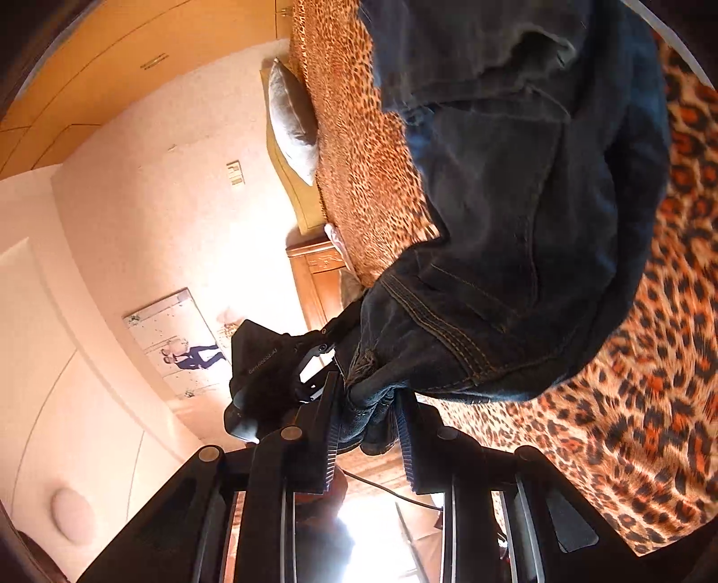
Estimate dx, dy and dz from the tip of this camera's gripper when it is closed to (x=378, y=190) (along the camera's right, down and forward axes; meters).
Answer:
(0.021, -0.210, 0.252)

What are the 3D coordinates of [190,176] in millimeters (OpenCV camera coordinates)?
(-1147, -861, 1392)

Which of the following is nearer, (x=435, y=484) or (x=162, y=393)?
(x=435, y=484)

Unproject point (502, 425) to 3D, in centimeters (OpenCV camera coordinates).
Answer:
(12.8, 10.9, 21.4)

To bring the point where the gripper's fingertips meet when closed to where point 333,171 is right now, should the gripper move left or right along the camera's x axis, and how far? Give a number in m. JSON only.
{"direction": "left", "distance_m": 0.091}

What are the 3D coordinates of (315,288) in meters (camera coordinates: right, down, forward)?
(-0.355, -0.137, 1.991)

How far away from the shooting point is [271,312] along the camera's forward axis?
2.08 m

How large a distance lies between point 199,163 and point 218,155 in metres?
0.14

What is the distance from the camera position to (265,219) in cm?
171.4

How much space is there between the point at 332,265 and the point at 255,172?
2.774 feet

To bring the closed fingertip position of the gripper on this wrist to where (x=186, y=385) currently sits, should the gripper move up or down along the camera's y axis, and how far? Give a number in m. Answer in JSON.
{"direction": "down", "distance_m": 0.725}

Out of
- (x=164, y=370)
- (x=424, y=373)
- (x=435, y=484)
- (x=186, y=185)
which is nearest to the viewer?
(x=435, y=484)

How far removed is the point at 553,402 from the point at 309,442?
15.1cm

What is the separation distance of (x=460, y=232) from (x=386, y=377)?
0.09 m

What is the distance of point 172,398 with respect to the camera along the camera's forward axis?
7.234ft

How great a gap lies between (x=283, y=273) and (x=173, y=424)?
2.11 metres

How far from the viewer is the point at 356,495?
7.267 feet

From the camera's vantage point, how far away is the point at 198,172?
140.0 cm

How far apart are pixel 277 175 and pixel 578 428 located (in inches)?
73.76

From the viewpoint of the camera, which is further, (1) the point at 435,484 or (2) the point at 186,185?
(2) the point at 186,185

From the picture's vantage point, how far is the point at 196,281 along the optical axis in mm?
1763

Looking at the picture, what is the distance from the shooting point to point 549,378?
0.10m

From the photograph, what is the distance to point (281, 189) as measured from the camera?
1.64 meters

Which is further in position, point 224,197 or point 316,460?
point 224,197

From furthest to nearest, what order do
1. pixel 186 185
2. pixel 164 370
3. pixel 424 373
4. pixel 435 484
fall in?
pixel 164 370 > pixel 186 185 > pixel 424 373 > pixel 435 484

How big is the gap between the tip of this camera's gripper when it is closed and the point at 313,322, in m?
2.05

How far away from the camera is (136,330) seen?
69.29 inches
